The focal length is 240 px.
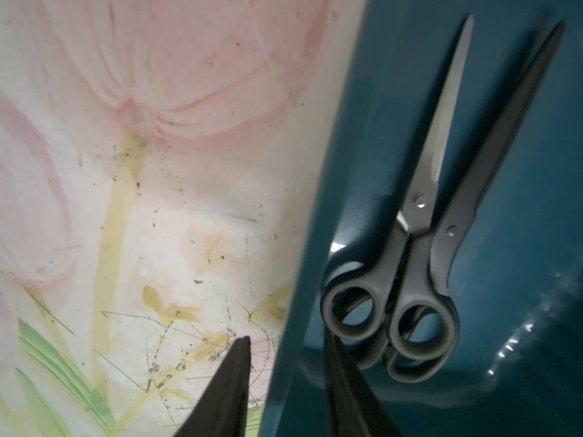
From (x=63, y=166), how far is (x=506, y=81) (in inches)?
7.61

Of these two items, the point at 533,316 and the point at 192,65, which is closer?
the point at 192,65

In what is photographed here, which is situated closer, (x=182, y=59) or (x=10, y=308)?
(x=182, y=59)

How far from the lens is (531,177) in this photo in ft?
0.355

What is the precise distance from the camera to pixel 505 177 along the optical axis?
0.108m

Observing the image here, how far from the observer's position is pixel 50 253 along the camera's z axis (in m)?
0.136

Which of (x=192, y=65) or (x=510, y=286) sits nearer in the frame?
(x=192, y=65)

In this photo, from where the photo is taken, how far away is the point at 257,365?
0.173 metres

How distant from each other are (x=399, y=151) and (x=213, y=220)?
0.306 feet

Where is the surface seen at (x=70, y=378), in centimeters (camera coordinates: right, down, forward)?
(-16.9, 11.5, 18.6)

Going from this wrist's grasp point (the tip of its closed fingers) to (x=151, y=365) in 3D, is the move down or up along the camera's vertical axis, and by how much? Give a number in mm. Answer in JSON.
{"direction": "down", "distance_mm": 50}

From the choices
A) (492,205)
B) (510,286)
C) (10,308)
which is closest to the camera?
(492,205)

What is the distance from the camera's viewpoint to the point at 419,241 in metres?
0.115

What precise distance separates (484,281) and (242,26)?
0.533 ft

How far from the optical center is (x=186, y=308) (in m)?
0.152

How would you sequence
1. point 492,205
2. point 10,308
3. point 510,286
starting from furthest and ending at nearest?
1. point 10,308
2. point 510,286
3. point 492,205

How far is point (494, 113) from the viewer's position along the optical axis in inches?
3.86

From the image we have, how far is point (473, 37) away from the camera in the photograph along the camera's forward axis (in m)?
0.088

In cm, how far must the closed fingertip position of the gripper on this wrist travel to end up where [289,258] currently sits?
4.7

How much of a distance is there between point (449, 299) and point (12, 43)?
0.724 feet

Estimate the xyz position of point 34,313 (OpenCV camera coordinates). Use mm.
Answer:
(-167, 58, 157)

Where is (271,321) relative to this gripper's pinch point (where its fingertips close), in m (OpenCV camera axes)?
(-0.011, 0.011, 0.058)

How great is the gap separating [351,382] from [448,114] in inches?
3.85

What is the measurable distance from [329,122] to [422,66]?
3.9 centimetres

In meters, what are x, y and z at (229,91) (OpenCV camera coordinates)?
(-0.026, -0.049, 0.099)

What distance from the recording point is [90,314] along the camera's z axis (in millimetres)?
156

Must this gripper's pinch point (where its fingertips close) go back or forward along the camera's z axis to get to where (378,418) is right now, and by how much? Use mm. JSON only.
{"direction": "back", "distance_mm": 36}
